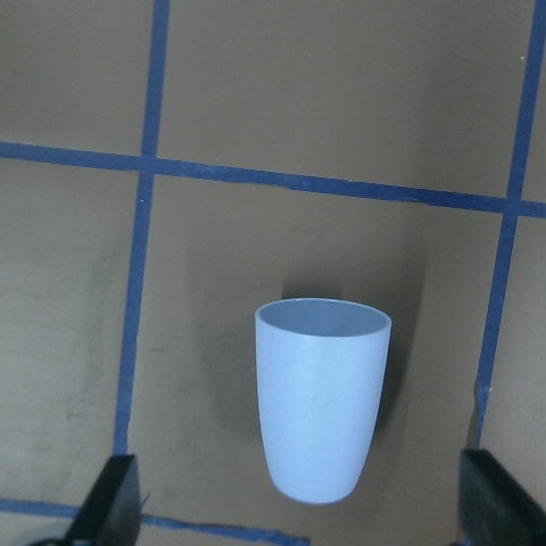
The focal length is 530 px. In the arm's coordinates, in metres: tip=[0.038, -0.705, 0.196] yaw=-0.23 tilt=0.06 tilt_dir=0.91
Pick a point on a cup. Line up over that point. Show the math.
Cup: pixel (320, 347)
Going straight down, the gripper lands at: (274, 368)
Error right in the image ≈ 0.023 m
Error up in the image ≈ 0.013 m
Image right, in the arm's axes = (cos(yaw), sin(yaw)) = (cos(-0.23), sin(-0.23)) = (0.974, -0.228)
Image up, in the arm's axes = (-sin(yaw), cos(yaw)) = (0.228, 0.974)
Move = error right * image right + error up * image up = 0.023 * (0.974, -0.228) + 0.013 * (0.228, 0.974) = (0.025, 0.007) m
Target = tip + move = (0.038, -0.705) + (0.025, 0.007) = (0.063, -0.698) m
Distance to move = sqrt(0.025^2 + 0.007^2) = 0.026 m
Lined up before the move (within 0.02 m)? 0.026 >= 0.02, so no
